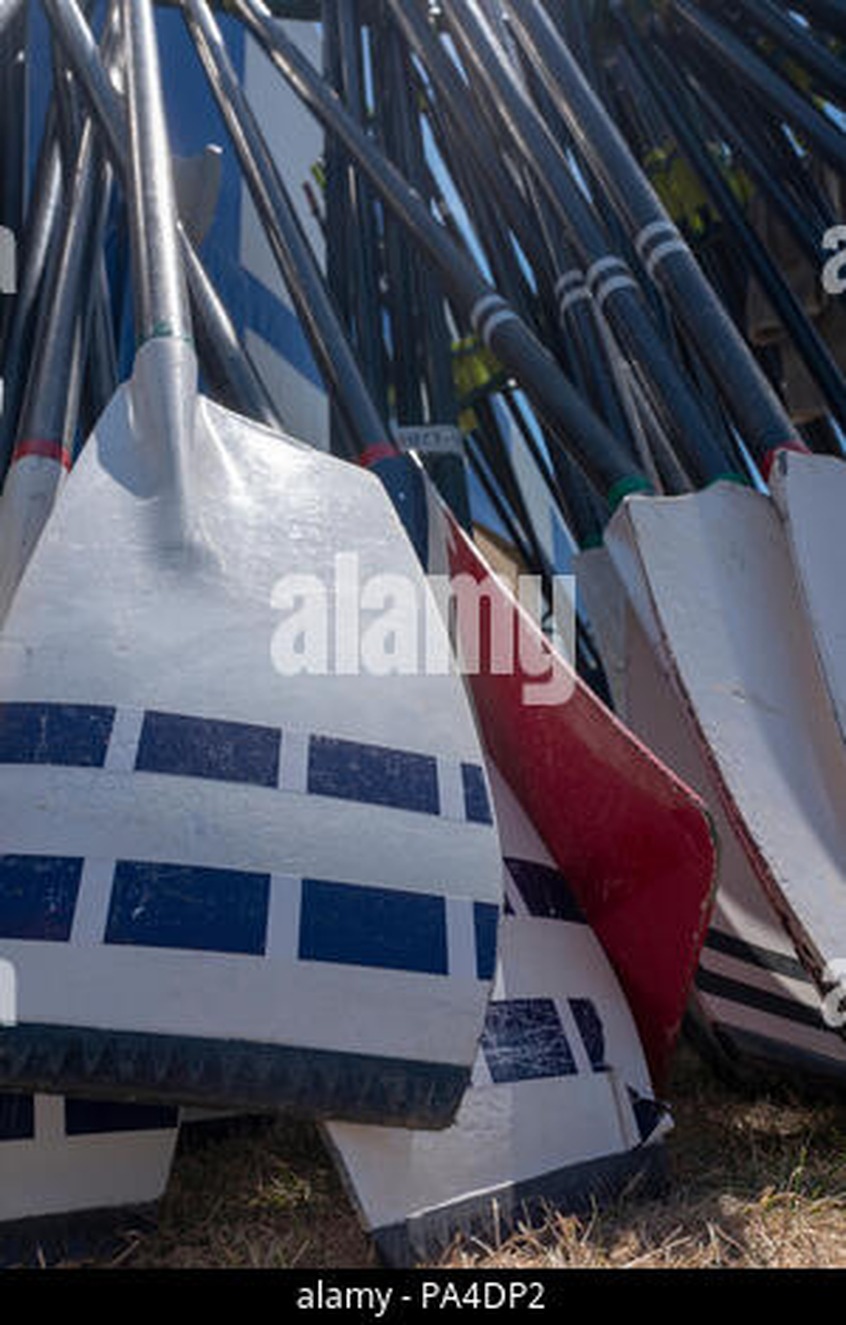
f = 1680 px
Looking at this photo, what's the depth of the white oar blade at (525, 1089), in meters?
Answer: ~0.992 m
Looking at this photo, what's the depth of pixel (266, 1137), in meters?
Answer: ~1.085 m
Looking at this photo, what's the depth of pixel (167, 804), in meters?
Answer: ~0.957 m
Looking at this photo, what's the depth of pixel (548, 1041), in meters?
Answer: ~1.032 m
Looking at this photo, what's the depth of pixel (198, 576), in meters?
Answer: ~1.106 m
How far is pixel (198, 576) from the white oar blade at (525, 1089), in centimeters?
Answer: ~39.0 cm
